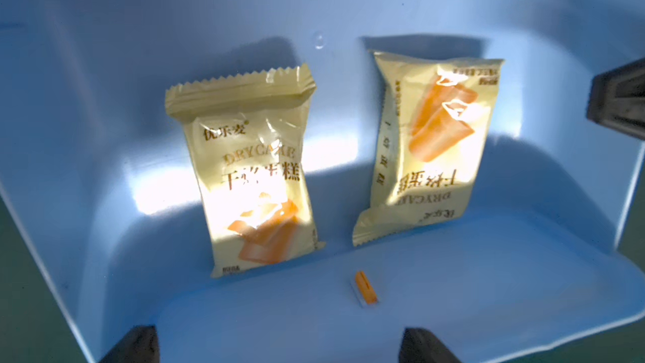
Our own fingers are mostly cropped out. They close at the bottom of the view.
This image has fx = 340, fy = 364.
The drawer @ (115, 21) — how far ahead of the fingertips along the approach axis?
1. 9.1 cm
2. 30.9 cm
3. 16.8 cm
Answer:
1
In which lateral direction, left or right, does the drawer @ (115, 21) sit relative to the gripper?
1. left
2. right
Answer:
1
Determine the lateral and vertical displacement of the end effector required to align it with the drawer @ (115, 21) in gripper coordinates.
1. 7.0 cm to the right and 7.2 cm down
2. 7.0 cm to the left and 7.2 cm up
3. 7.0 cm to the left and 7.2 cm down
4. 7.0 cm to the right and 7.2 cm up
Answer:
2
